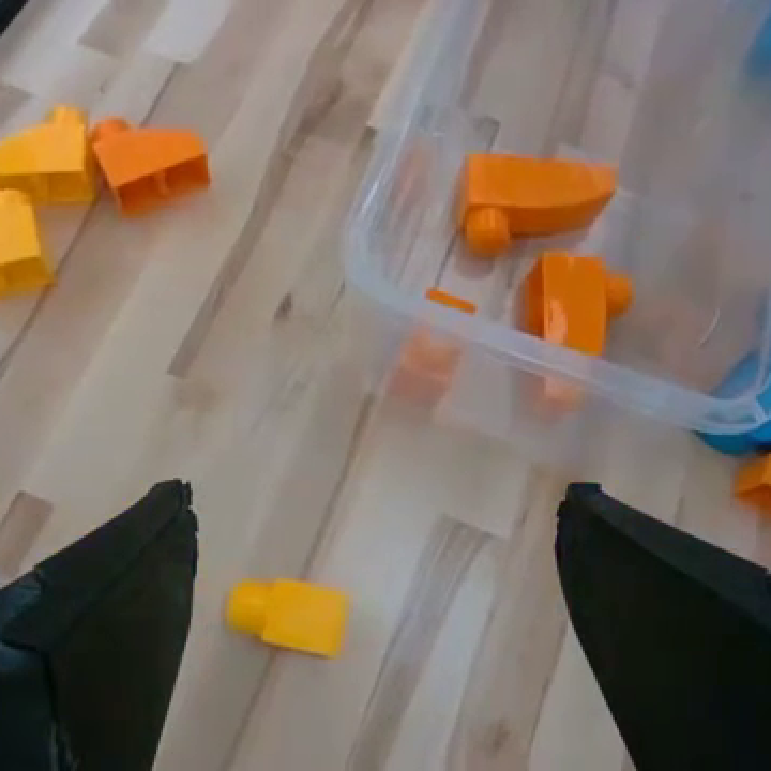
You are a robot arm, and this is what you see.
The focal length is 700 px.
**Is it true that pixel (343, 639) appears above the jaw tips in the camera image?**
no

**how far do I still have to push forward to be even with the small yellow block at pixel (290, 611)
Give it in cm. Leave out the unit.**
18.7

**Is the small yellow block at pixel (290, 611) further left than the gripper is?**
yes

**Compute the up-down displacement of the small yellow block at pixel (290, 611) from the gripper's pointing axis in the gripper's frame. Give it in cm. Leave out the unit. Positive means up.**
-16.2

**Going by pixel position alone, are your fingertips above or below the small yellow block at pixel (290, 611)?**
above

